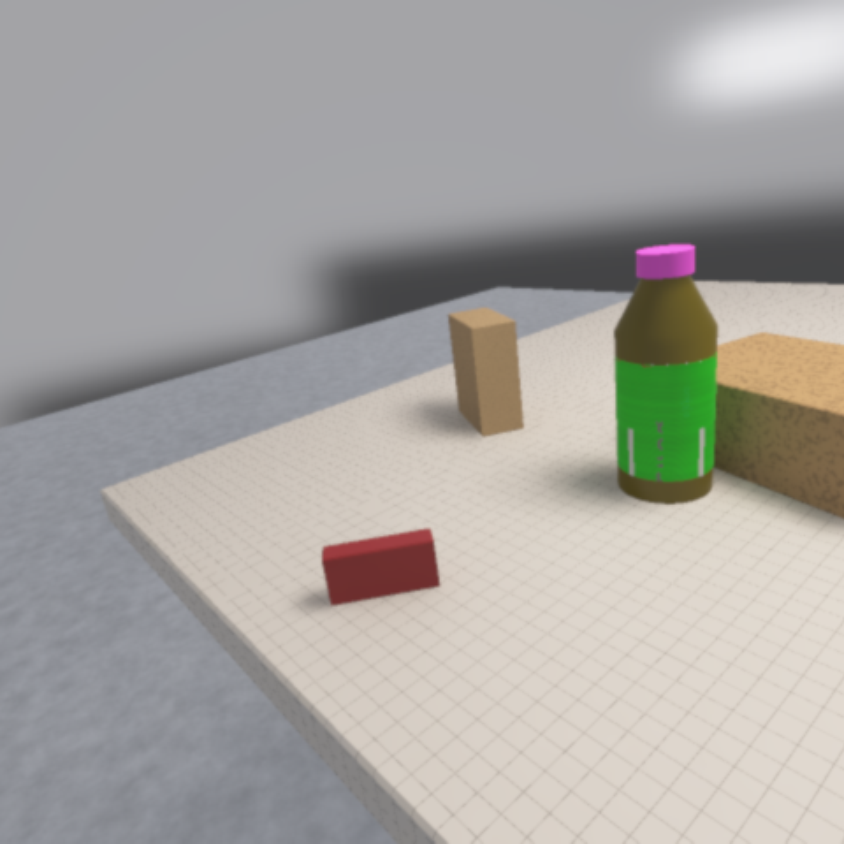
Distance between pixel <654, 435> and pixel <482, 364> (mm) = 160
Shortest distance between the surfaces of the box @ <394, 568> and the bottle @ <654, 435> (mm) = 133
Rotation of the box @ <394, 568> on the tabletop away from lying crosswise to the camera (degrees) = 7
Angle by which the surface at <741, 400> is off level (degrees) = 89
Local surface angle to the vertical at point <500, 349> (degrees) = 0
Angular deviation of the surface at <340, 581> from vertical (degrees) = 0
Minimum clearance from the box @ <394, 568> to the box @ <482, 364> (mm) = 184
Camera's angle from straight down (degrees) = 70
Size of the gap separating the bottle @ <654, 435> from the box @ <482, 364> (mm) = 109
